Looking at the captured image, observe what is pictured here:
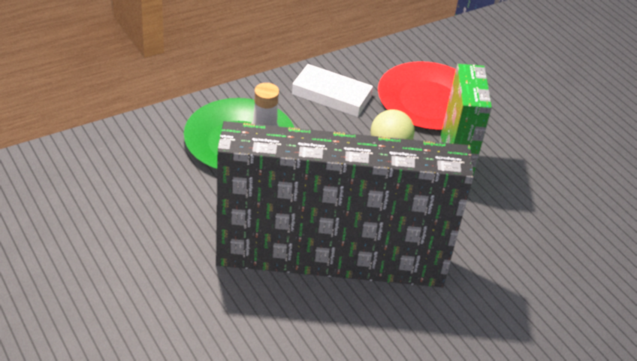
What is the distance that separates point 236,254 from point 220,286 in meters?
0.046

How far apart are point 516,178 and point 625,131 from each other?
238mm

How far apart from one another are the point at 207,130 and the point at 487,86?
43.0 centimetres

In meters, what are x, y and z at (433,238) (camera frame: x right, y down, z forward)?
(0.147, 0.075, 1.237)

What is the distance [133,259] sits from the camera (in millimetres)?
1294

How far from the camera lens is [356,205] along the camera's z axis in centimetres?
120.3

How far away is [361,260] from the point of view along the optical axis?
127.4 centimetres

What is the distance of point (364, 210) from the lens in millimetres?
1208

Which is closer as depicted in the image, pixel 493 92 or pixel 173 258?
pixel 173 258

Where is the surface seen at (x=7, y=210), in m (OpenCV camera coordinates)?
(-0.430, 0.042, 1.337)

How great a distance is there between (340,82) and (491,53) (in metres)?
0.306

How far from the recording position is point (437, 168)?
1.165m

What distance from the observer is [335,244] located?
49.41 inches

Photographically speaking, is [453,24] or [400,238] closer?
[400,238]

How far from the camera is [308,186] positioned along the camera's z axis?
1.185m

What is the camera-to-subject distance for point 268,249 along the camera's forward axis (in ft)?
4.161

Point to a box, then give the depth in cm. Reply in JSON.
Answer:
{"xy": [332, 90], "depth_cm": 155.2}

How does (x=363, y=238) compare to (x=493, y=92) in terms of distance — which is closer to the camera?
(x=363, y=238)
